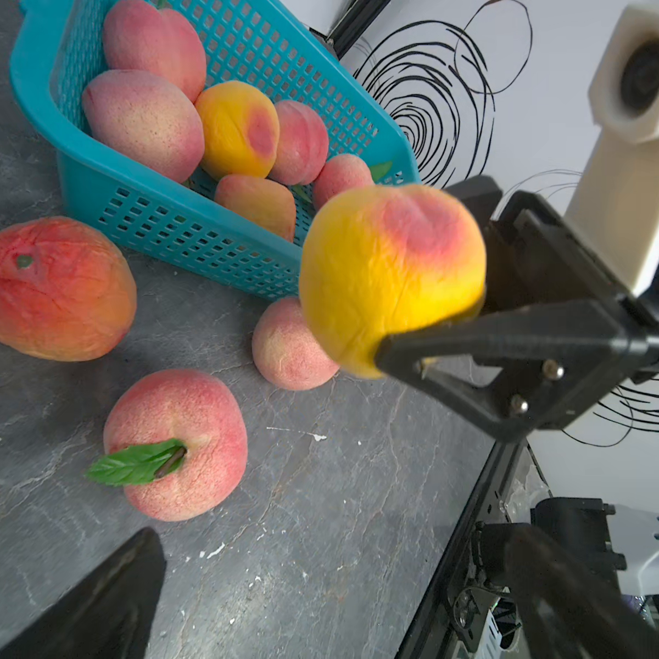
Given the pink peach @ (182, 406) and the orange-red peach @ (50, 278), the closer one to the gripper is the pink peach.
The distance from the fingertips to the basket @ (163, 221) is two hundred five millimetres.
